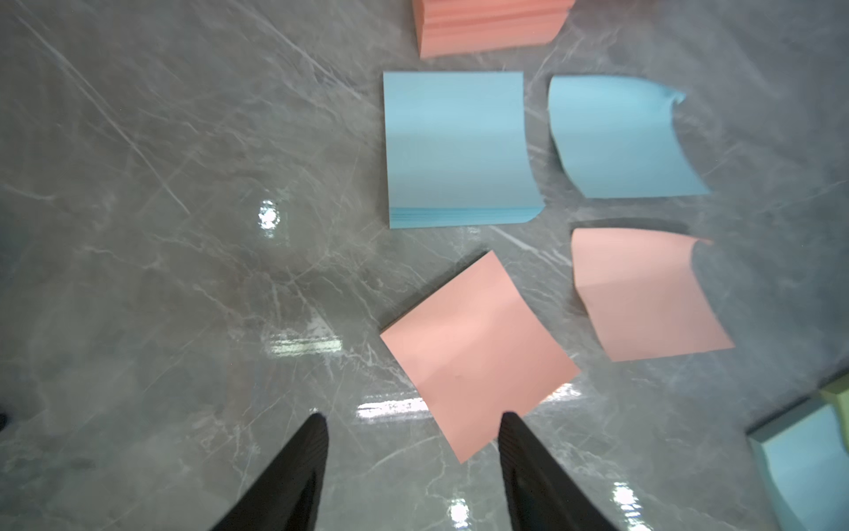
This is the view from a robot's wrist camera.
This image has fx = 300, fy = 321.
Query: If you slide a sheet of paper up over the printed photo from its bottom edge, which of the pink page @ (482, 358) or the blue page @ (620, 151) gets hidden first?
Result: the pink page
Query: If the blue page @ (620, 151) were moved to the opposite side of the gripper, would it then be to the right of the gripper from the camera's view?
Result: no
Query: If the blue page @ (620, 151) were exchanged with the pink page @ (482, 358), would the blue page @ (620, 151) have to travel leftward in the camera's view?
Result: yes
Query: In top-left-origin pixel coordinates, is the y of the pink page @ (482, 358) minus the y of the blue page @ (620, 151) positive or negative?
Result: positive
